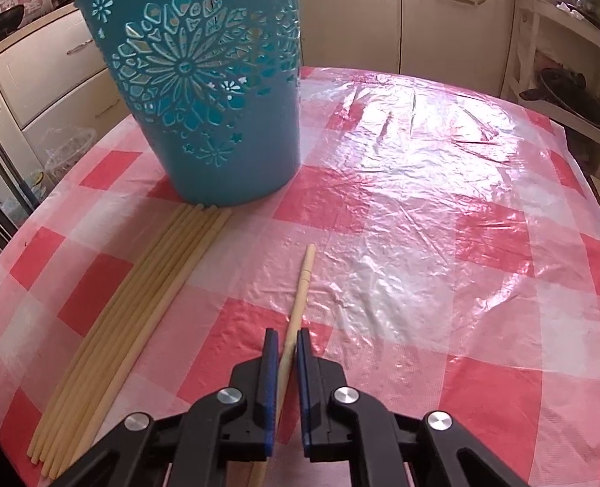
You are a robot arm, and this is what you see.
Question: what is distance of the surface at <492, 440> to the camera
Answer in inches. Round it. Reply in plain English.
Answer: Estimated at 3 inches.

Question: what is distance of the surface at <381, 202> to the camera
Answer in inches. Round it. Reply in plain English.
Answer: Estimated at 7 inches.

Question: what is distance of the surface at <234, 481> to the camera
Answer in inches. Round it. Reply in plain English.
Answer: Estimated at 3 inches.

Question: what is distance of the surface at <52, 395> to the camera
Answer in inches. Round it. Reply in plain English.
Answer: Estimated at 4 inches.

Question: what is distance of the surface at <542, 317> to the camera
Answer in inches. Round it. Reply in plain English.
Answer: Estimated at 5 inches.

Question: what is distance of the surface at <192, 245> to the camera
Answer in inches. Round it. Reply in plain English.
Answer: Estimated at 7 inches.

